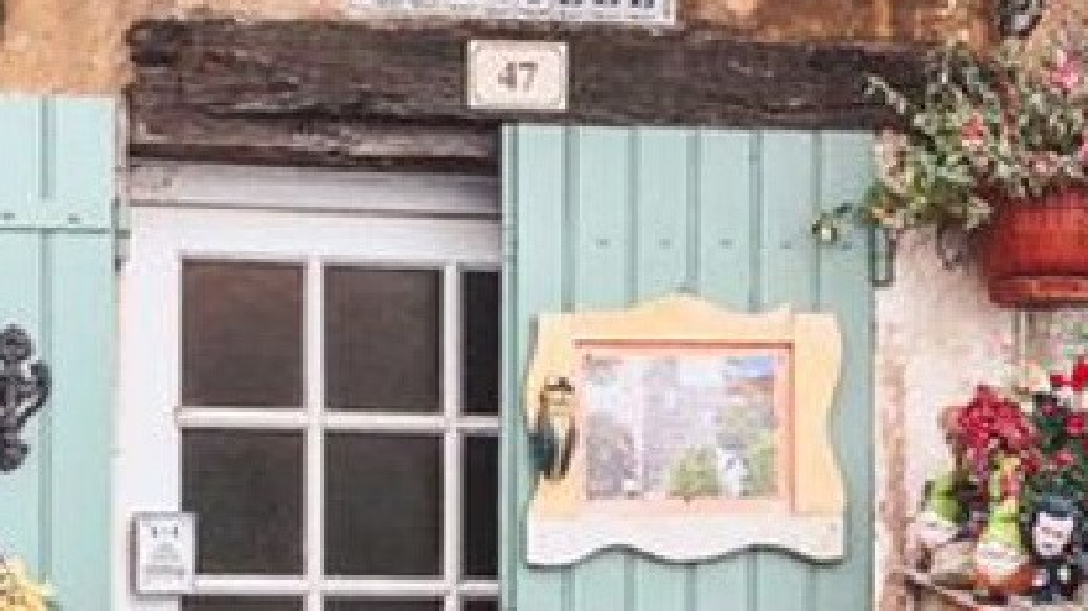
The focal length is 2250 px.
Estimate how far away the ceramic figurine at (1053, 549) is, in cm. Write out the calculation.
Endpoints: (1051, 495), (1055, 603)
True span: about 19.3 cm
Apparent span = sqrt((1055 - 1051)^2 + (603 - 495)^2) = 108 px
Depth = focal length * true span / apparent span = 2250 * 19.3 / 108 = 402.1 cm
